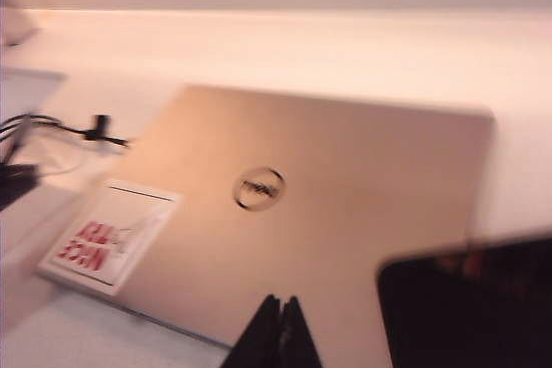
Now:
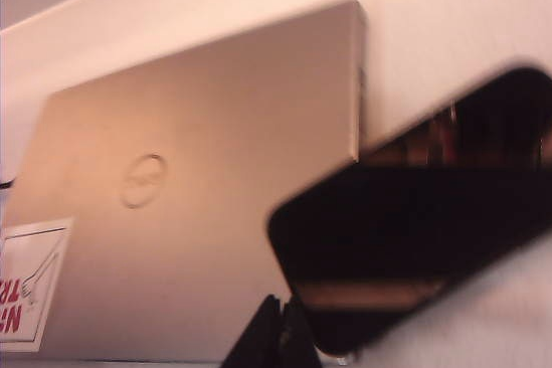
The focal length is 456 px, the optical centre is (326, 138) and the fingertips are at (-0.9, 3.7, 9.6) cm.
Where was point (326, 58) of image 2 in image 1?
[457, 156]
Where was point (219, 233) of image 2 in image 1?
[320, 261]
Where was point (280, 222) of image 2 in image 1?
[389, 276]
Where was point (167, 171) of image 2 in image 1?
[284, 190]
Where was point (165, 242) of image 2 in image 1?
[266, 248]
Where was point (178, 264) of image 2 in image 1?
[274, 272]
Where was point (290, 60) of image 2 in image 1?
[422, 145]
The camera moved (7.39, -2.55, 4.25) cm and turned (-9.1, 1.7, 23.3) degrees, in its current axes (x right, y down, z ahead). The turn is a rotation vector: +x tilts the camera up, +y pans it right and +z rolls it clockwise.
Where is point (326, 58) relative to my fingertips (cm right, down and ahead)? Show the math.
Match in image 1: (457, 156)
Lens distortion: small
Corrected for the turn = (457, 156) rotated by (9.1, -1.7, -23.3) degrees = (426, 34)
Shift in x = 426 - 326 = 100 px
Pixels from centre = 426 - 326 = 100 px
Depth = (focal length * move right - pixels from centre * move ahead) / shift = (456 * 7.39 - 100 * 4.25) / 100 = (3369.84 - 425) / 100 = 2944.84 / 100 = 29.4 cm
Right of the camera = (x - centre x) * depth / focal length = (326 - 326) * 29.4 / 456 = 0.0 cm
Down from the camera = (y - centre y) * depth / focal length = (58 - 138) * 29.4 / 456 = -5.2 cm
From the fingertips = (right, down, depth) - fingertips = (0.0, -5.2, 29.4) - (-0.9, 3.7, 9.6) = (0.9, -8.9, 19.8) cm
Between the fingers? no
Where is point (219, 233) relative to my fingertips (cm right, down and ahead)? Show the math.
Match in image 1: (320, 261)
Lens distortion: small
Corrected for the turn = (320, 261) rotated by (9.1, -1.7, -23.3) degrees = (341, 183)
Shift in x = 341 - 219 = 122 px
Pixels from centre = 341 - 326 = 15 px
Depth = (focal length * move right - pixels from centre * move ahead) / shift = (456 * 7.39 - 15 * 4.25) / 122 = (3369.84 - 63.75) / 122 = 3306.09 / 122 = 27.1 cm
Right of the camera = (x - centre x) * depth / focal length = (219 - 326) * 27.1 / 456 = -6.4 cm
Down from the camera = (y - centre y) * depth / focal length = (233 - 138) * 27.1 / 456 = 5.6 cm
From the fingertips = (right, down, depth) - fingertips = (-6.4, 5.6, 27.1) - (-0.9, 3.7, 9.6) = (-5.5, 1.9, 17.5) cm
Between the fingers? no
